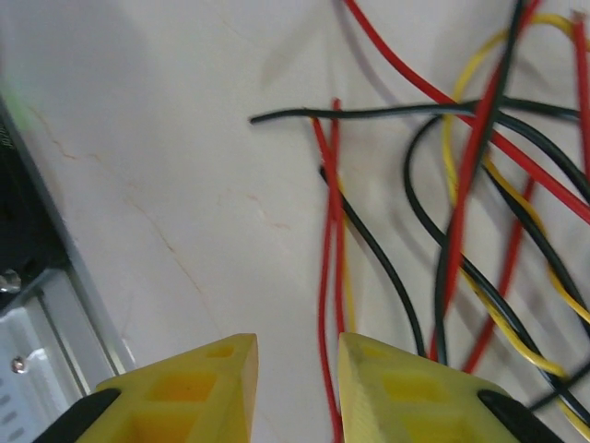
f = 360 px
Which is the far one, the point at (320,287) or the point at (17,346)?
The point at (17,346) is further away.
Which is the far one, the point at (199,213) or the point at (412,231)?
The point at (199,213) is further away.
Which is the far one, the point at (479,26) or the point at (285,270)?
The point at (285,270) is further away.
